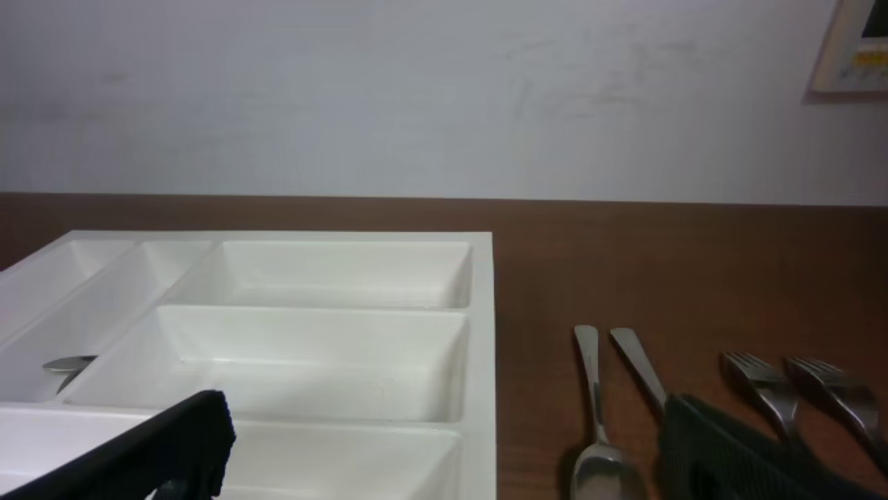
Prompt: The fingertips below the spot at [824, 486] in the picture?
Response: Nope.

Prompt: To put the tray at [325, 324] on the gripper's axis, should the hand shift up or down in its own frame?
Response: In gripper coordinates, the vertical direction toward the tray at [325, 324] is down.

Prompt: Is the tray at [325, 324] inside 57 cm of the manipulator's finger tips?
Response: yep

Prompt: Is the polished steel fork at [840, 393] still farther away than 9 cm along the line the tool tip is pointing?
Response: yep

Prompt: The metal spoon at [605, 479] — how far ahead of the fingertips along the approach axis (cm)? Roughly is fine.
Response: Close to 11 cm.

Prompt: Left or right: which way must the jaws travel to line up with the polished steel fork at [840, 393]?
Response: Right, that's it.

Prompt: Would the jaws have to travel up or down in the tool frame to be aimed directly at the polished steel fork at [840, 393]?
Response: You'd move down.

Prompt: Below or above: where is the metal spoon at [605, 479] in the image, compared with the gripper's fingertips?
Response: In the image, the metal spoon at [605, 479] is below the gripper's fingertips.

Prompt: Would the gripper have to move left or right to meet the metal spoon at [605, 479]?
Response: Right!

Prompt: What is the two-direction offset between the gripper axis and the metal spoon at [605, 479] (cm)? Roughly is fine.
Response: Go 9 cm to the right and 16 cm down.

